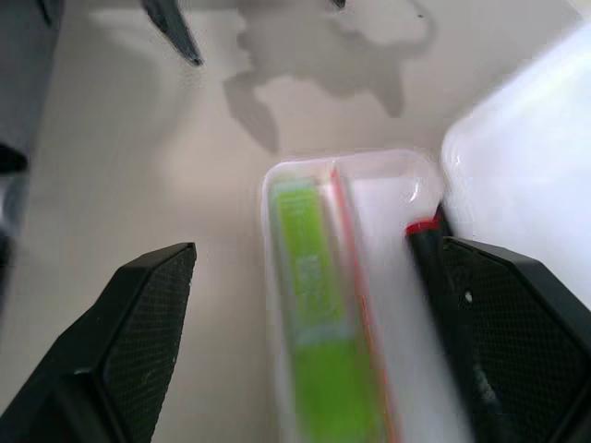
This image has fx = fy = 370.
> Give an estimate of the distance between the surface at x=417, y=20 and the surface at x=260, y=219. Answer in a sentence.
A straight line from the surface at x=417, y=20 to the surface at x=260, y=219 would be 8.1 inches long.
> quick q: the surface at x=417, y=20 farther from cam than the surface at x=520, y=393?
Yes
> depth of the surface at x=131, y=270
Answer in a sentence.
The surface at x=131, y=270 lies at roughly 2.8 inches from the camera.
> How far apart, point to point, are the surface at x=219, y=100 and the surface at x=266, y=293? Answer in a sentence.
The straight-line distance between the surface at x=219, y=100 and the surface at x=266, y=293 is 5.5 inches.
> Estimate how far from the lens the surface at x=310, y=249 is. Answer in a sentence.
In this image, the depth of the surface at x=310, y=249 is roughly 7.2 inches.
